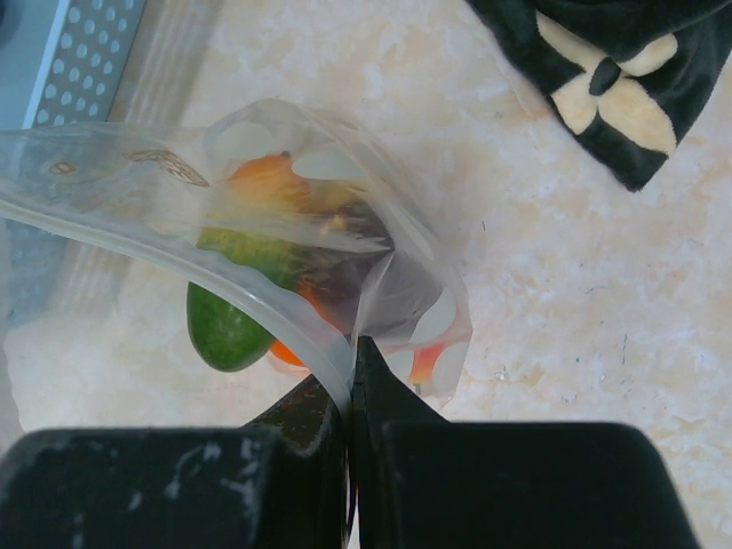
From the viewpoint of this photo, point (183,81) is three hundred twenty-two millimetres away.
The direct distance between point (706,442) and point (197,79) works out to four hundred ninety-four millimetres.
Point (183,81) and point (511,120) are two hundred forty-two millimetres apart.
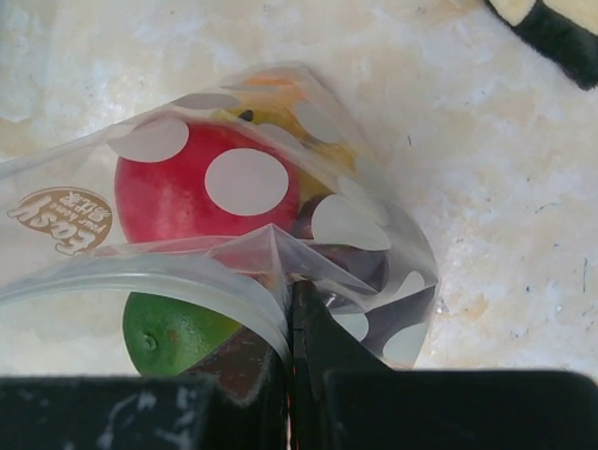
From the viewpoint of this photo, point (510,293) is three hundred twenty-three millimetres away.
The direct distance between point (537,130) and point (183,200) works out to two hundred forty-seven millimetres.
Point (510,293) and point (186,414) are three hundred thirty-one millimetres apart.
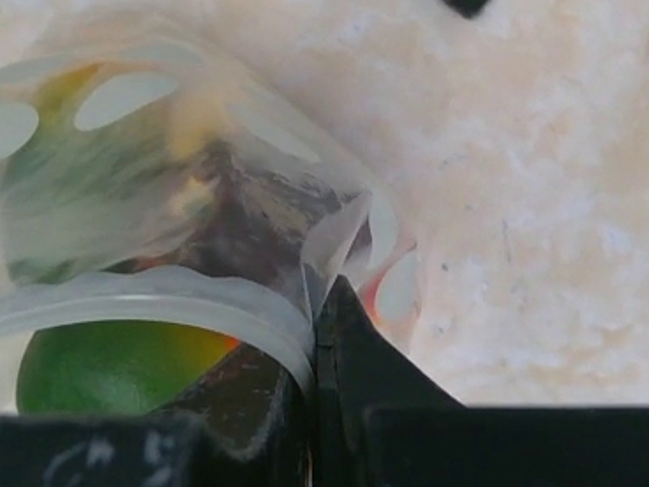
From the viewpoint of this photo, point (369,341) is one hundred three millimetres away.
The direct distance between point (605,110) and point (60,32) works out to three hundred one millimetres.
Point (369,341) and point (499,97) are three hundred seven millimetres apart.
